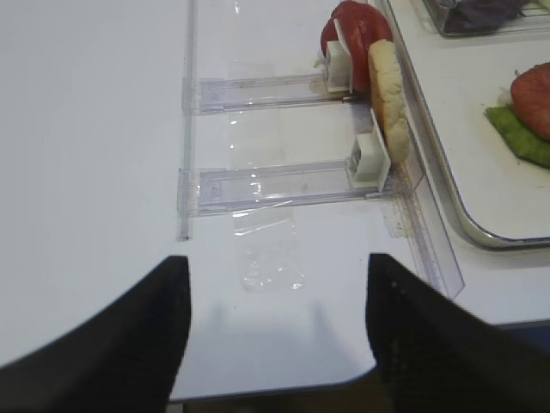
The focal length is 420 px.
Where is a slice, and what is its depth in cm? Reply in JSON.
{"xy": [387, 79], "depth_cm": 27.1}
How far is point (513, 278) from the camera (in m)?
0.28
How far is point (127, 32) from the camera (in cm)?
43.3
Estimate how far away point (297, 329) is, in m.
0.27
